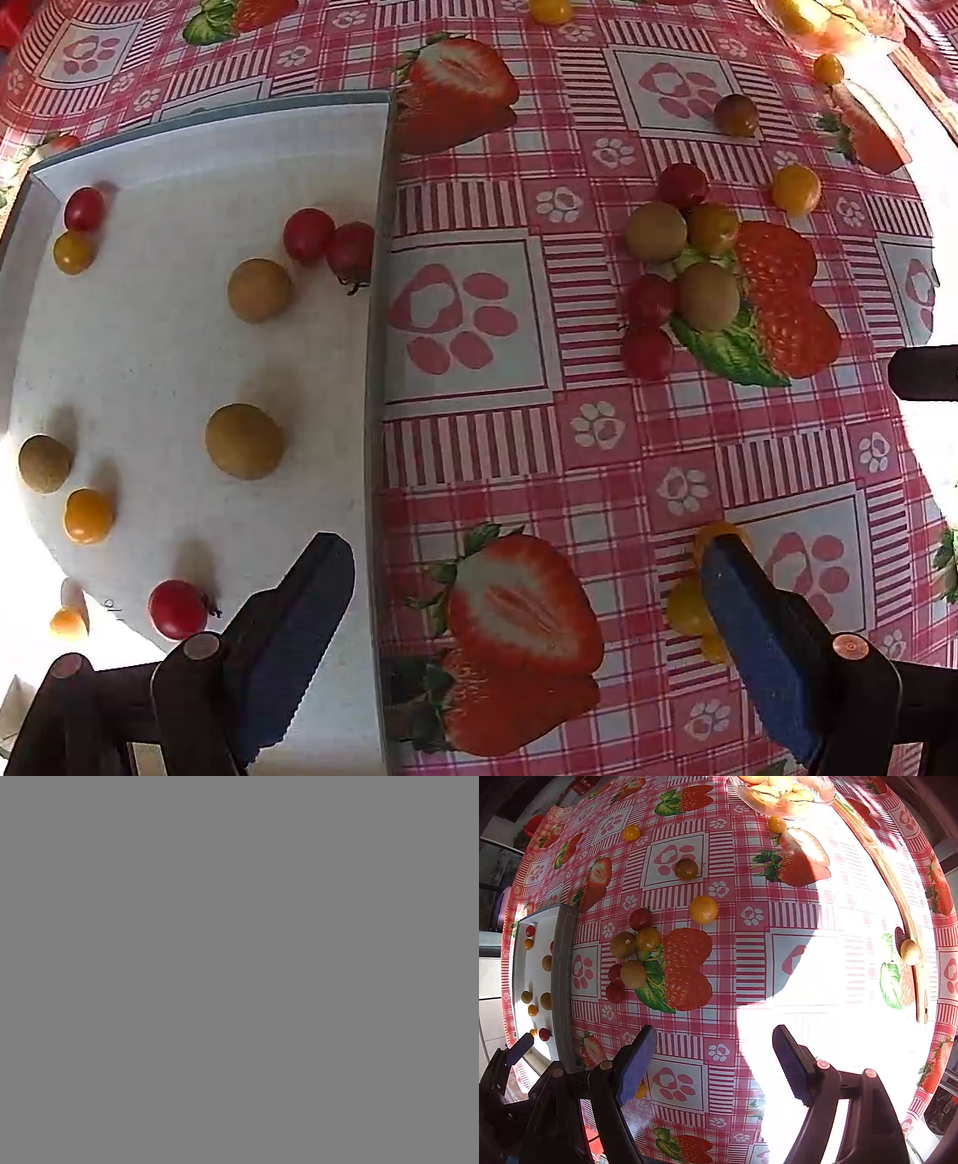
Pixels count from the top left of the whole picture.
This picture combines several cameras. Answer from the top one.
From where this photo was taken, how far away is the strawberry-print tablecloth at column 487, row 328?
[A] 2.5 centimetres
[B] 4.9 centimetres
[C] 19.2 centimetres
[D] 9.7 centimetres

[C]

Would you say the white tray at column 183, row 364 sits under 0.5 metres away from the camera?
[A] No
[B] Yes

[B]

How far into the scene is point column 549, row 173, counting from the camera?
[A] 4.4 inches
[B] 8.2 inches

[B]

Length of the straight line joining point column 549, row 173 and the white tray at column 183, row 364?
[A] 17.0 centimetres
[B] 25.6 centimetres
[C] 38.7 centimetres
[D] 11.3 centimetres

[A]

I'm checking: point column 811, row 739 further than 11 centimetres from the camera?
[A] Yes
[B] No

[B]

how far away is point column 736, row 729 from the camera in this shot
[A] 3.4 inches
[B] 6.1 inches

[B]

